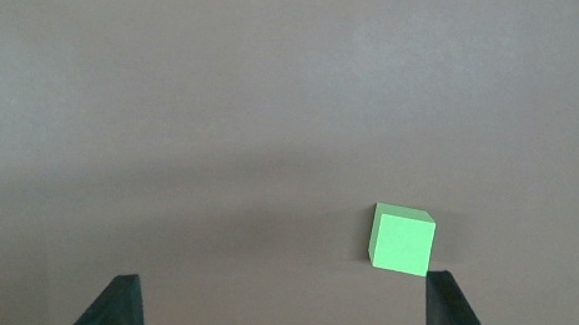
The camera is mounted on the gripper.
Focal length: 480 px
Is the green block near column 402, row 238 within a radius of 90 cm around the gripper fingertips?
a: Yes
b: No

a: Yes

